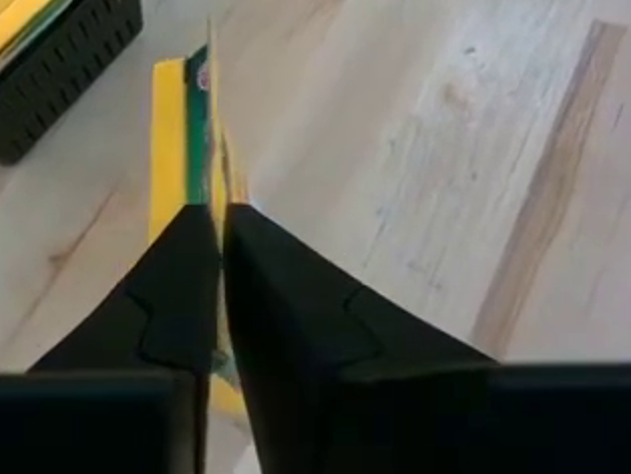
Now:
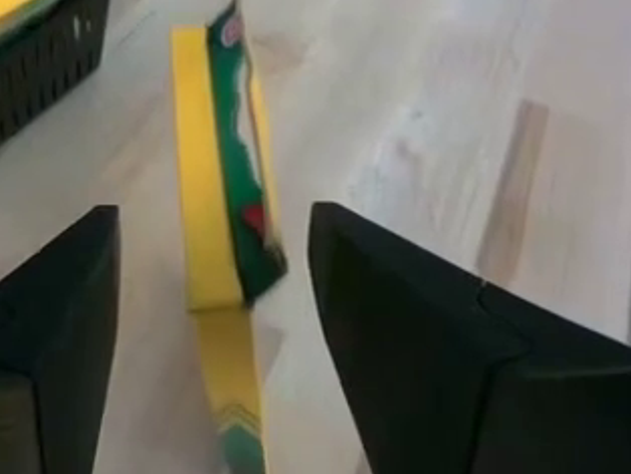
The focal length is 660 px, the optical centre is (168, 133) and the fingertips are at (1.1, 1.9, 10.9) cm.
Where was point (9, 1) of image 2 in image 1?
[18, 19]
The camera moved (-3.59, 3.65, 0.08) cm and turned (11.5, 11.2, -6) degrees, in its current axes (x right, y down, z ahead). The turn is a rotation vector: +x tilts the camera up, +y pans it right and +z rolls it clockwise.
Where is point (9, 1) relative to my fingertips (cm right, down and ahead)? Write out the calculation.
Same point in image 1: (18, 19)
Lens distortion: small
Corrected for the turn = (18, 19) rotated by (-11.5, -11.2, 6) degrees = (-115, 127)
Disparity in y = 127 - 1 = 126 px
Pixels from centre = 127 - 133 = -6 px
Depth = (focal length * move down - pixels from centre * move ahead) / disparity = (660 * 3.65 - (-6) * 0.08) / 126 = (2409 - (-0.48)) / 126 = 2409.48 / 126 = 19.1 cm
Right of the camera = (x - centre x) * depth / focal length = (9 - 168) * 19.1 / 660 = -4.6 cm
Down from the camera = (y - centre y) * depth / focal length = (1 - 133) * 19.1 / 660 = -3.8 cm
From the fingertips = (right, down, depth) - fingertips = (-4.6, -3.8, 19.1) - (1.1, 1.9, 10.9) = (-5.7, -5.7, 8.2) cm
Would closing now pinch that exact spot? no
